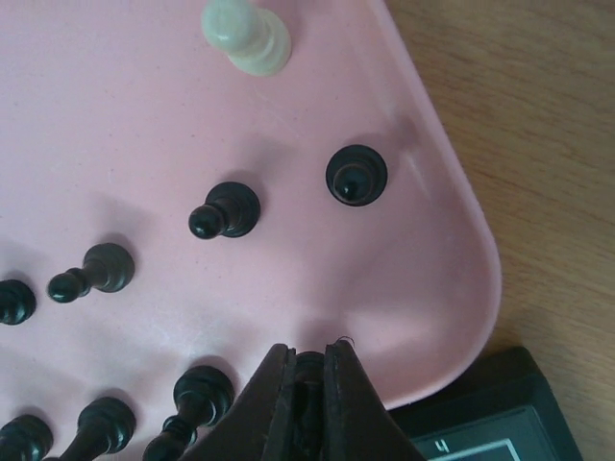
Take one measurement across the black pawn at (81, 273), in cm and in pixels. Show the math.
Real size ~ 2.3 cm
Edge pixels: (50, 280), (133, 262)
Size in pixels = sqrt((133 - 50)**2 + (280 - 262)**2) = 85 px
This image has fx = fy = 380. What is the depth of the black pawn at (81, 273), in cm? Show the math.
Depth = focal length * real size / size in pixels = 380 * 2.3 / 85 = 10.3 cm
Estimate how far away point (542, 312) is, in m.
0.102
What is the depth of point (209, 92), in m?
0.102
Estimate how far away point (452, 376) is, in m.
0.096
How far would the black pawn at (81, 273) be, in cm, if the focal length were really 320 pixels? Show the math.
Depth = focal length * real size / size in pixels = 320 * 2.3 / 85 = 8.7 cm
